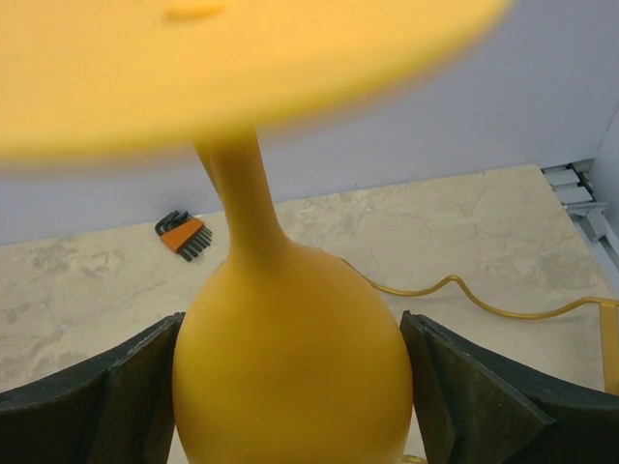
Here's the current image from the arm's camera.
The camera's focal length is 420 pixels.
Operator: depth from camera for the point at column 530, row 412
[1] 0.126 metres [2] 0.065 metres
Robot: 2
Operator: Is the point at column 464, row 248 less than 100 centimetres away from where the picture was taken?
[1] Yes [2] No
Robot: 1
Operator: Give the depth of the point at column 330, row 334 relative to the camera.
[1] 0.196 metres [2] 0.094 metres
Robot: 2
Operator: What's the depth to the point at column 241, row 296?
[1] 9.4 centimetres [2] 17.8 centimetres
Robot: 1
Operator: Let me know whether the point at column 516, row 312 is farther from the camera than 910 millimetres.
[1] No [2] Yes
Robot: 1
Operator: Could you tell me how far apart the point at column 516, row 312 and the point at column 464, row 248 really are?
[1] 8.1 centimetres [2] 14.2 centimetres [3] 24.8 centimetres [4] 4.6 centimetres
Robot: 1
